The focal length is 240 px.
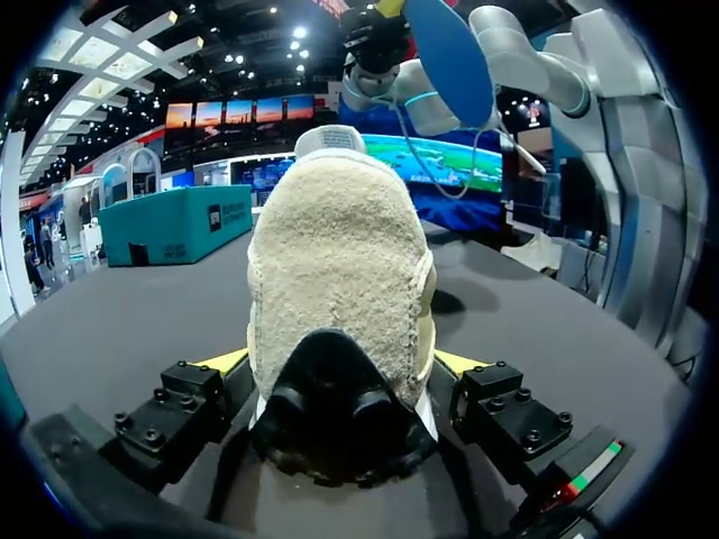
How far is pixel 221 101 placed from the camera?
3796mm

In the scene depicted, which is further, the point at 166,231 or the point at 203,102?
the point at 203,102

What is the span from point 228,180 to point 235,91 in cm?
217.0

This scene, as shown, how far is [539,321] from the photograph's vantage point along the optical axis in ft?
0.597

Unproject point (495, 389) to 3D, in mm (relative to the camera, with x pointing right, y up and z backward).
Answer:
(48, -40, -61)

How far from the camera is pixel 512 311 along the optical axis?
0.207m

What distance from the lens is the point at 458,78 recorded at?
172 millimetres

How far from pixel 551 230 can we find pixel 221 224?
254.7 cm

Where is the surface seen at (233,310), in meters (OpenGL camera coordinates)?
(-0.122, -0.042, -0.219)

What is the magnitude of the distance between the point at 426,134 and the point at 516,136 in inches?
208.26

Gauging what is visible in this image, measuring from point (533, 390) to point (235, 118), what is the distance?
19.291ft

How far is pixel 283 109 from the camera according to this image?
417.5 cm

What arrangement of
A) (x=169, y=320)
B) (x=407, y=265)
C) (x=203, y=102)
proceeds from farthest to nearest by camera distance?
1. (x=203, y=102)
2. (x=169, y=320)
3. (x=407, y=265)

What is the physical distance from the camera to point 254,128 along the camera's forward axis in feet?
13.800

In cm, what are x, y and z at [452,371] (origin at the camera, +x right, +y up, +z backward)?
(3.9, -3.9, -8.0)

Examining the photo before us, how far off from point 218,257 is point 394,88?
19.01 inches

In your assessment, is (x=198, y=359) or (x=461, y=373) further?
(x=198, y=359)

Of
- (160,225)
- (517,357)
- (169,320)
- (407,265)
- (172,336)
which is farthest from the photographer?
(160,225)

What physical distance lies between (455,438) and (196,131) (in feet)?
20.350

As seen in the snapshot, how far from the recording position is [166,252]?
1.144ft

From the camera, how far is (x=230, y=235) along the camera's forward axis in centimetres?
52.5

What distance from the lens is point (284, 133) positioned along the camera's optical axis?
4.364 meters
